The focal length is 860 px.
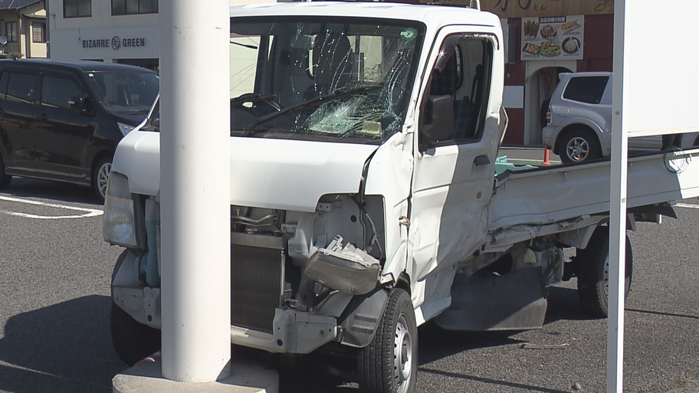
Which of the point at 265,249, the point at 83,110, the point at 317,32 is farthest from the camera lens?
the point at 83,110

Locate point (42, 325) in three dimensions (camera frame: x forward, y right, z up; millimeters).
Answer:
(6291, -2210, -932)

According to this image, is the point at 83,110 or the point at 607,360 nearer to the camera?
the point at 607,360

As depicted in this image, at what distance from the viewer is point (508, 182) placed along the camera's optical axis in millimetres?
5815

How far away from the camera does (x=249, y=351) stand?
195 inches

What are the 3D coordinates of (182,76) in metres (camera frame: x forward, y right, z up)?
(4.21, -0.82, 0.58)

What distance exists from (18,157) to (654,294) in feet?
31.4

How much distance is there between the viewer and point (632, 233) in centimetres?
1060

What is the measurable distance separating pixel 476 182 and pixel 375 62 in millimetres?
1068

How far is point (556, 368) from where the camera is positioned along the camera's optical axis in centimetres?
556

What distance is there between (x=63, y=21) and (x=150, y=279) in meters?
47.3

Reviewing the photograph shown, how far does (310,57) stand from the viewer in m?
5.16

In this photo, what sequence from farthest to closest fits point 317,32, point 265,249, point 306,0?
1. point 306,0
2. point 317,32
3. point 265,249

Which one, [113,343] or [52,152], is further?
[52,152]

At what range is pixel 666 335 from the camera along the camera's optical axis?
20.8 feet

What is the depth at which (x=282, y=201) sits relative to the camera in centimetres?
430

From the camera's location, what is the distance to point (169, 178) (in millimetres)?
4268

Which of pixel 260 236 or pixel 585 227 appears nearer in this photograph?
pixel 260 236

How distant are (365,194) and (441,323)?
1.62 metres

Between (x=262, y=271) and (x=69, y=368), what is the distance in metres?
1.75

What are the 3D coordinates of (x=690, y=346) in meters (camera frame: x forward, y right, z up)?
(6.05, 2.40, -1.06)

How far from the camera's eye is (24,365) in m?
5.45

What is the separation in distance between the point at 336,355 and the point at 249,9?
239 cm
